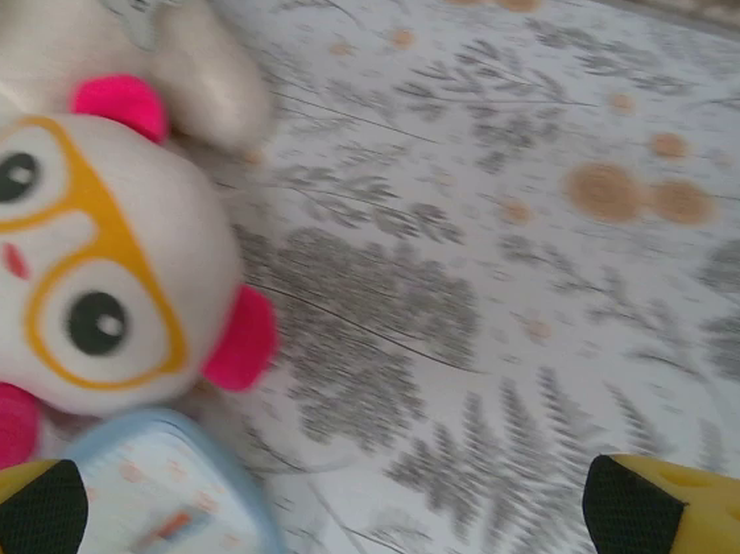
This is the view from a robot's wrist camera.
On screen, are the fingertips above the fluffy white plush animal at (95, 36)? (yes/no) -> No.
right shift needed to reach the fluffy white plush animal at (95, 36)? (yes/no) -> no
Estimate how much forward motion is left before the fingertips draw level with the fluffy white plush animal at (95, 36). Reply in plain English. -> In the gripper's forward direction, the gap from the tips to the fluffy white plush animal at (95, 36) measures 15.7 centimetres.
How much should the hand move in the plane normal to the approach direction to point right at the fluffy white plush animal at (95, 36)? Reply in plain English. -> The alignment correction needed for the fluffy white plush animal at (95, 36) in the tool frame is 9.3 centimetres left and 7.6 centimetres up.
